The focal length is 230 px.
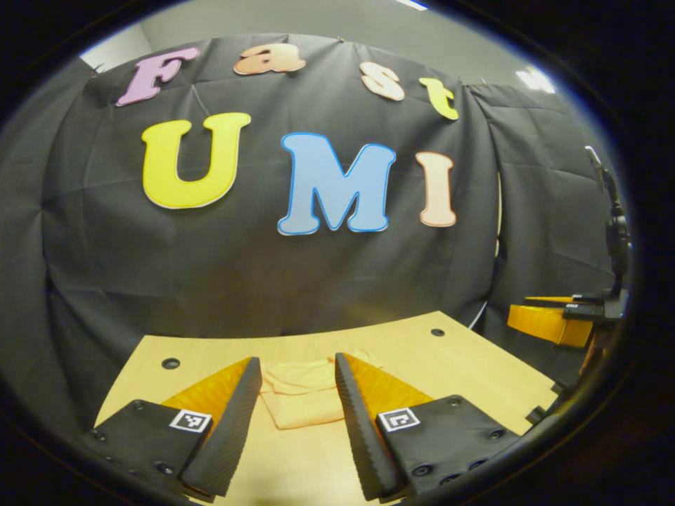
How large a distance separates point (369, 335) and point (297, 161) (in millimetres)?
683

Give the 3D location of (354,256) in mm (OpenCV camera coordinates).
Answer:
(54, 11, 723)

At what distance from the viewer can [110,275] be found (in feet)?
1.462

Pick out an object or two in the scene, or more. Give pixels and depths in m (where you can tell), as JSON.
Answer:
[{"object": "dark stand", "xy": [618, 239]}, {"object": "wooden table", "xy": [465, 365], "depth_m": 0.539}, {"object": "pale orange shirt", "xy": [301, 394], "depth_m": 0.405}]

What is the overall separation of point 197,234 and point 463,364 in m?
0.924

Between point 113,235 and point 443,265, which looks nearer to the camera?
point 113,235

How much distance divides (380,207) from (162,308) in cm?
80.9

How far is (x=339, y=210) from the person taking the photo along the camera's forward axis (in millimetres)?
678

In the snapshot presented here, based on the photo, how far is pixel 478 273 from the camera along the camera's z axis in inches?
38.55

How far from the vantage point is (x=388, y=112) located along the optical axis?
0.678 m

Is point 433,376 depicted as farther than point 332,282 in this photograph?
No

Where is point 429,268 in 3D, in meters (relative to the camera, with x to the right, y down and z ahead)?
(0.370, 0.068, 0.848)

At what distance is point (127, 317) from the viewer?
1.591 ft

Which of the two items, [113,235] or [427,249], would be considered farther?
[427,249]

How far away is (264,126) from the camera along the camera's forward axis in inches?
21.88

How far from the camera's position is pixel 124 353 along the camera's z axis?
1.573ft

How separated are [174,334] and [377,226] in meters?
0.802

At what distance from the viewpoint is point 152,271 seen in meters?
0.508
